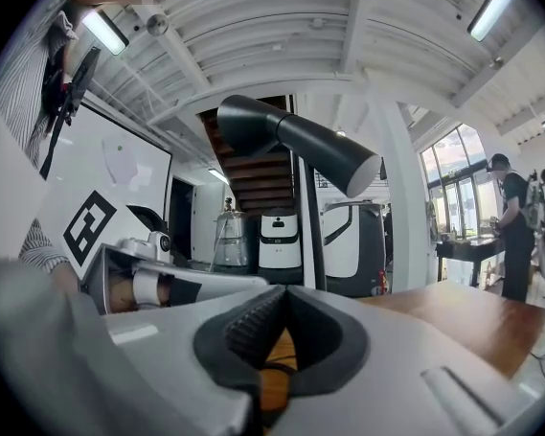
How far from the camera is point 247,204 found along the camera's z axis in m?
3.197

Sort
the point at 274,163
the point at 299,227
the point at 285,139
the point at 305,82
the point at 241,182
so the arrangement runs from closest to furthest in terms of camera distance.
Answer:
the point at 285,139 → the point at 305,82 → the point at 299,227 → the point at 274,163 → the point at 241,182

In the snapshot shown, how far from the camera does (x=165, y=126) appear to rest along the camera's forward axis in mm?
1871

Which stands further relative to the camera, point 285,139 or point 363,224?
point 363,224

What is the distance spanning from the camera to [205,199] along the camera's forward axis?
3551 millimetres

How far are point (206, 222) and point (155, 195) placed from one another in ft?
8.621

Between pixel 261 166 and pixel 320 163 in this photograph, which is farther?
pixel 261 166

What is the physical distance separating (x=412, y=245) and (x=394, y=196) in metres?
0.462

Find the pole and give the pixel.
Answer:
(312, 228)

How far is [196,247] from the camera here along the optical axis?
11.426 feet

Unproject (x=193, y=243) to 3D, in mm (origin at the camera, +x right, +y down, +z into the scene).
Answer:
(-2065, 667, 3522)

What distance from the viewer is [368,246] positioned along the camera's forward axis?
128.2 cm

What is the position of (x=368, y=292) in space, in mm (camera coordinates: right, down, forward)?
(978, 790, 1212)

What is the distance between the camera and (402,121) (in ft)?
2.941

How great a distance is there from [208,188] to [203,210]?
575 mm

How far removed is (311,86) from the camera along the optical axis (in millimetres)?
1248

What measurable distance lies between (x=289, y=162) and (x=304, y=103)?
3.302 feet

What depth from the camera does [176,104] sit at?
4.777ft
